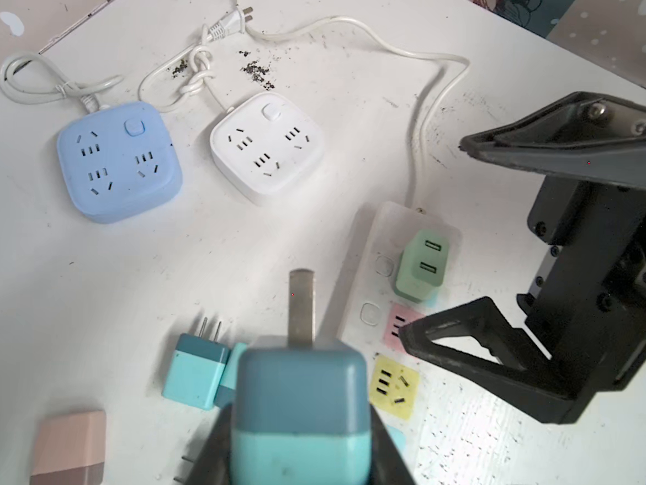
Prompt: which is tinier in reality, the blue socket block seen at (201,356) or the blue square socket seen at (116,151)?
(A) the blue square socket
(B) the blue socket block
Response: B

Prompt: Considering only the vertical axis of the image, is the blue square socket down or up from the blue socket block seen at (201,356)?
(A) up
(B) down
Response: A

